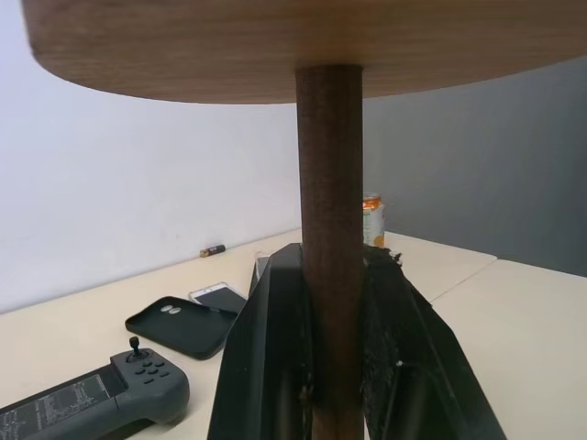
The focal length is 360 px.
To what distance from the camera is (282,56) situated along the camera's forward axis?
0.198 ft

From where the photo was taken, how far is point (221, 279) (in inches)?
22.88

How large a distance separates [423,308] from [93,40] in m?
0.07

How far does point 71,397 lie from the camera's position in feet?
0.93

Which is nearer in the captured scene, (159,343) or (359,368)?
(359,368)

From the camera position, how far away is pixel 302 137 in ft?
0.23

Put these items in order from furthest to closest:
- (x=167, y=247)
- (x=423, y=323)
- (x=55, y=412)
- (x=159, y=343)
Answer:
(x=167, y=247) → (x=159, y=343) → (x=55, y=412) → (x=423, y=323)

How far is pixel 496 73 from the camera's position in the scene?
0.08 meters

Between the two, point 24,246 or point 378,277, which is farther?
point 24,246

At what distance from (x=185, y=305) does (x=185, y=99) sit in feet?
1.41

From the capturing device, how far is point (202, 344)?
1.281 feet

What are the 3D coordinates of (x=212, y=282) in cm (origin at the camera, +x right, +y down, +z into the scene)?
(-12.8, 9.7, 57.1)

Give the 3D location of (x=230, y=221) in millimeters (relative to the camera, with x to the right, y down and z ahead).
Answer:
(-124, -1, 716)

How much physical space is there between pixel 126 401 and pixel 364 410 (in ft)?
0.86

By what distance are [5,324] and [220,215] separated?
1.190 feet

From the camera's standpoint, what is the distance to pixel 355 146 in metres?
0.07

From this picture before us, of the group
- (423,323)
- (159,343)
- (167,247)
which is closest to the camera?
(423,323)

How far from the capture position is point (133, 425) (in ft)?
0.96

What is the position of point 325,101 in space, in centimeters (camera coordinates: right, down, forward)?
(0.6, -2.2, 6.6)

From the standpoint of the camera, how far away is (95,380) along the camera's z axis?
11.99 inches

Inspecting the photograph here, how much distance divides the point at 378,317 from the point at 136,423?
31.0 centimetres

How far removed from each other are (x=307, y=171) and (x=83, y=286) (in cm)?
60.3

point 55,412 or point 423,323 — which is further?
point 55,412
